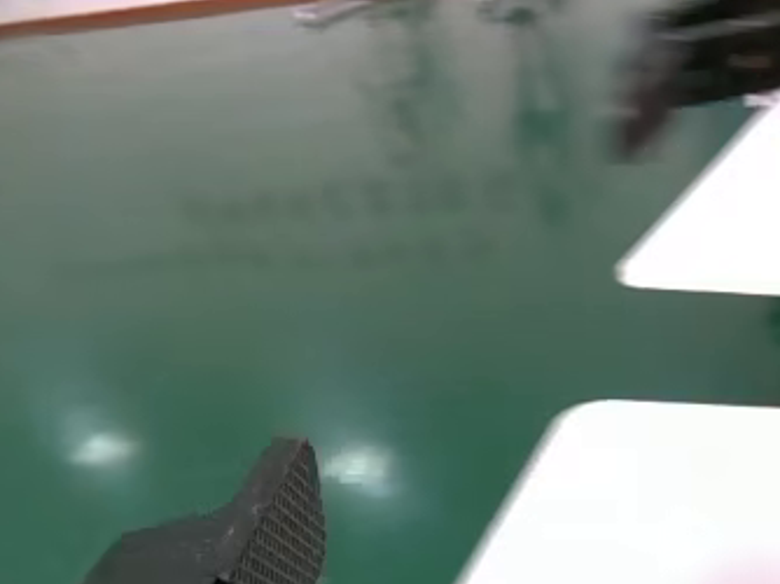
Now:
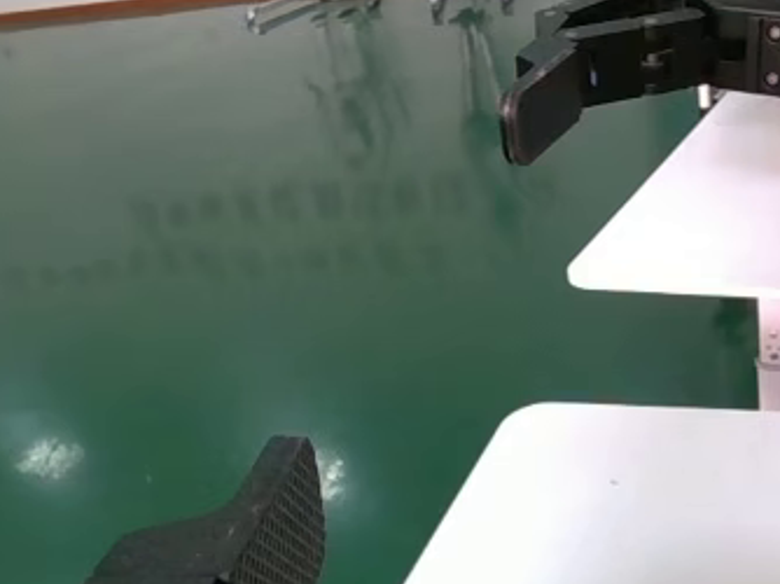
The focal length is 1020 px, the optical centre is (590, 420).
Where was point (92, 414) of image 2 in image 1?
[142, 408]
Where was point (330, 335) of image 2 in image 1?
[381, 331]
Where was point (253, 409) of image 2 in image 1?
[306, 404]
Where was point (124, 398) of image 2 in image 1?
[181, 392]
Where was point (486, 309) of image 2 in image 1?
[536, 307]
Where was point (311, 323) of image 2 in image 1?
[363, 320]
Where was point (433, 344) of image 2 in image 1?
[483, 341]
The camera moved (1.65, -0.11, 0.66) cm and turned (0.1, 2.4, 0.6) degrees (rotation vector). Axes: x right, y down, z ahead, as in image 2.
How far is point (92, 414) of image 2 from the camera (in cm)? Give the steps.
Match in image 1: (142, 408)
Lens distortion: small
Corrected for the turn = (142, 408) rotated by (-0.1, -2.4, -0.6) degrees = (90, 415)
Parallax in x = 90 − 92 = -2 px, too small to triangulate
Depth by eye ≈ 279.4 cm
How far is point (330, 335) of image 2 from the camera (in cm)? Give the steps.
Match in image 1: (381, 331)
Lens distortion: small
Corrected for the turn = (381, 331) rotated by (-0.1, -2.4, -0.6) degrees = (335, 334)
Parallax in x = 335 − 330 = 5 px, too small to triangulate
Depth by eye ≈ 306.5 cm
